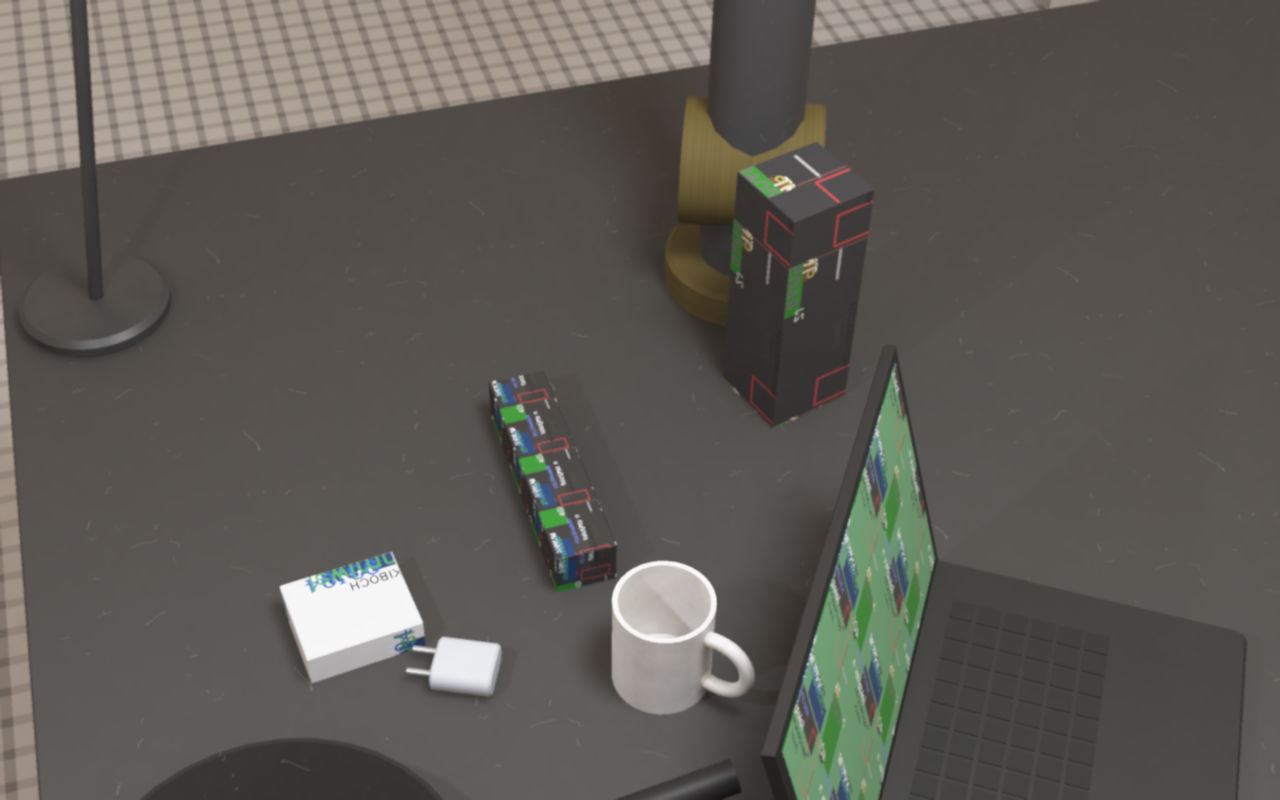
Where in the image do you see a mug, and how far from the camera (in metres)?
[675, 661], 1.105 metres

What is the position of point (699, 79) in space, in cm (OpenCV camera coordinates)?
(6.0, -32.3, 169.7)

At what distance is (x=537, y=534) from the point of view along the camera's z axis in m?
1.248

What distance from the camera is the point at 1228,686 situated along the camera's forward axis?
115.6 centimetres

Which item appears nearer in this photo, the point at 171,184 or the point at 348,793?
the point at 348,793

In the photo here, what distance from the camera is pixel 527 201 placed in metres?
1.549

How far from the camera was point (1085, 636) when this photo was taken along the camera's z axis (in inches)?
46.63

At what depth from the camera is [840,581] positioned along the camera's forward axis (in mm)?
989

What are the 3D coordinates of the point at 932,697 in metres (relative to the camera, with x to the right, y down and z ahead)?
(0.199, 0.202, 1.143)

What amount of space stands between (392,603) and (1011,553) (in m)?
0.457

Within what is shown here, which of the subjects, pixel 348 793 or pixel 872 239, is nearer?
pixel 348 793

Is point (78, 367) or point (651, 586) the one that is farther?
point (78, 367)

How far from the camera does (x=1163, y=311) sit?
1454 mm

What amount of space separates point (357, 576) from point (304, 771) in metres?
0.162

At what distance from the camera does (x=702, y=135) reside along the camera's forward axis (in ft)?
4.399

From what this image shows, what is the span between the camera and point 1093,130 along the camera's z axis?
5.399 ft

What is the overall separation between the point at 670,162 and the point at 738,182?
0.363m

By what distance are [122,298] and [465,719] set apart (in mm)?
517
